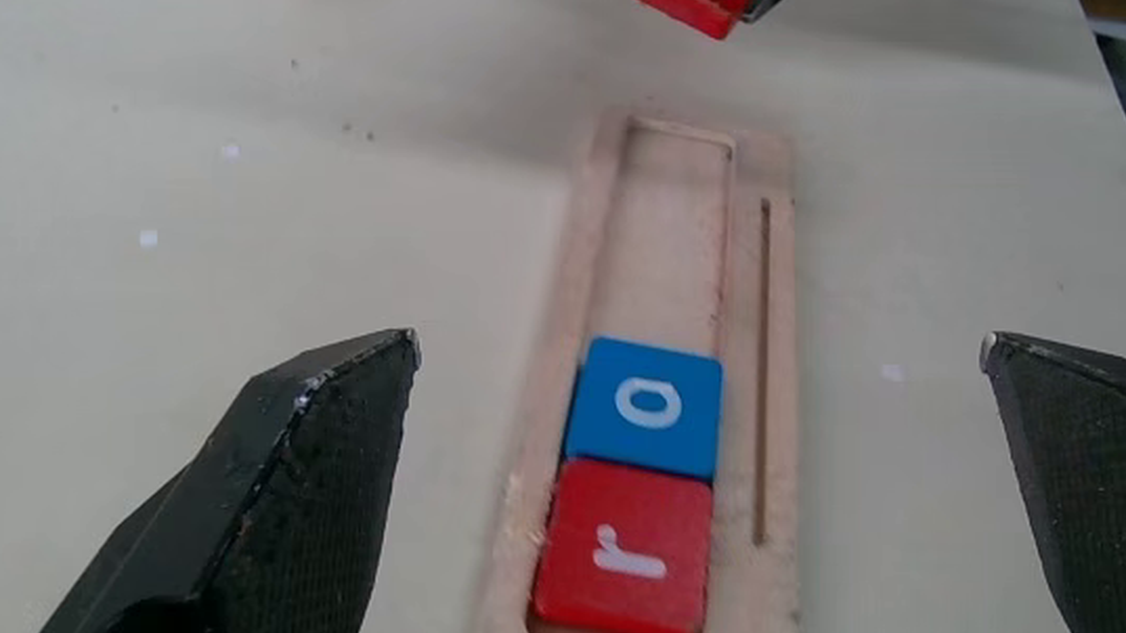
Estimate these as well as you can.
Comparing the wooden tray at (680, 214) and the blue block at (648, 401), the physically smaller object is the blue block.
Vertical direction in the photo, the wooden tray at (680, 214) to the blue block at (648, 401): down.
